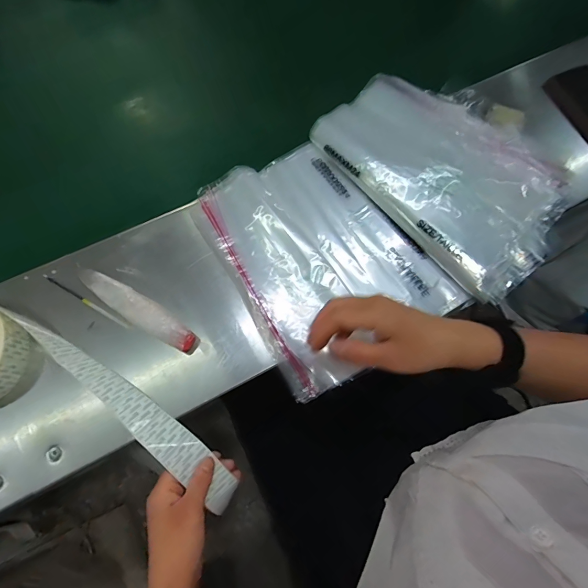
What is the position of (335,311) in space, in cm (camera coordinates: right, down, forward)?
(3.7, 1.5, 32.7)

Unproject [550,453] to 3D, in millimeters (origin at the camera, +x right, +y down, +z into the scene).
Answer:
(166, 103, 235)

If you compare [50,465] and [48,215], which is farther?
[48,215]

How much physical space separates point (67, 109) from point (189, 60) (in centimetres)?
26.2

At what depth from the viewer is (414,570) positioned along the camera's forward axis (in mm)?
232

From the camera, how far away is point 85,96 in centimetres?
71.1

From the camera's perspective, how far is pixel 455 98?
538mm

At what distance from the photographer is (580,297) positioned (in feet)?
3.00

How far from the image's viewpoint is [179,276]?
43.6cm

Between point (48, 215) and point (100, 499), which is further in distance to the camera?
point (100, 499)

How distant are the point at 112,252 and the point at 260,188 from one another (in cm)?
20.2

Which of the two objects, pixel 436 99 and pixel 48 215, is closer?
pixel 436 99

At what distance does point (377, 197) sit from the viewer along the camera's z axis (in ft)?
1.51

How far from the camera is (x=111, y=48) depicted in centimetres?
67.5

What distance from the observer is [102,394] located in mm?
370

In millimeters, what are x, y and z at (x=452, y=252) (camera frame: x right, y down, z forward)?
(188, -49, 433)

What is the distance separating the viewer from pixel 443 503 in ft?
0.81

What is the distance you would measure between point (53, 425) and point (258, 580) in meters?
0.81

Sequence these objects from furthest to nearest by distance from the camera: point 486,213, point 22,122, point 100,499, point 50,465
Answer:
point 100,499 → point 22,122 → point 486,213 → point 50,465

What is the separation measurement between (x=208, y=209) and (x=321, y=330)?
9.34 inches

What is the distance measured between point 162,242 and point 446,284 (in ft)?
1.16

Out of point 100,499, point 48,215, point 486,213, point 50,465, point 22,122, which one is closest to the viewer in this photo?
point 50,465

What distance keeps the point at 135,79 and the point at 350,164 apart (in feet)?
1.69
